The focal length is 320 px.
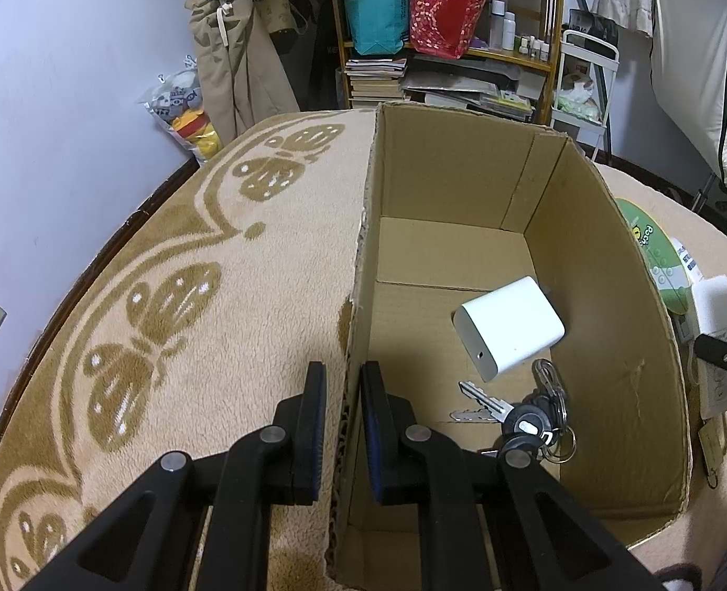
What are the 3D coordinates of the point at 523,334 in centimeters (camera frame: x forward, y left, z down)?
(18.7, -10.2, 2.5)

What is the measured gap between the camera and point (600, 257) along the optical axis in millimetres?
157

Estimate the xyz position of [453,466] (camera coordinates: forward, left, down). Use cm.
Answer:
(6.6, -2.2, 4.0)

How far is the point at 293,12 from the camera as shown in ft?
2.459

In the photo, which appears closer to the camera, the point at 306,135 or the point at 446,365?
the point at 446,365

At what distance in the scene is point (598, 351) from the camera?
152mm

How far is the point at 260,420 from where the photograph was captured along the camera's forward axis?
19.2 centimetres

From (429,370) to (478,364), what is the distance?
0.033 metres

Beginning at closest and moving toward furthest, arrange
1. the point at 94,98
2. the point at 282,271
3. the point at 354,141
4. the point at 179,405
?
1. the point at 179,405
2. the point at 282,271
3. the point at 354,141
4. the point at 94,98

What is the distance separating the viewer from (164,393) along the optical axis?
0.205m

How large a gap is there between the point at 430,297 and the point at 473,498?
185 millimetres

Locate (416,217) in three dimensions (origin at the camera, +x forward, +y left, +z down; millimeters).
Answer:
(272, -46, -67)

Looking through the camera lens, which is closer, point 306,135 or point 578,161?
point 578,161

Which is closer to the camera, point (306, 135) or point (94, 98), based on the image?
point (306, 135)

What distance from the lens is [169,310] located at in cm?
25.5

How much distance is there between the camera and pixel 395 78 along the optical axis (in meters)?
0.868

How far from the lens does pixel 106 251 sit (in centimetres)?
83.7

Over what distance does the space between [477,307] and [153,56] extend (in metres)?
1.251

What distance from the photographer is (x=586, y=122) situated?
72.5 cm

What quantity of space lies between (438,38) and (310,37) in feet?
1.572

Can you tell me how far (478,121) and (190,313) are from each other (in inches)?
10.65

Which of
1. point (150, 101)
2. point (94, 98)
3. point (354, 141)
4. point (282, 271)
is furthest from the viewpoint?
point (150, 101)

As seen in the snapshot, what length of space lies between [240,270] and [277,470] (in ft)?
0.751
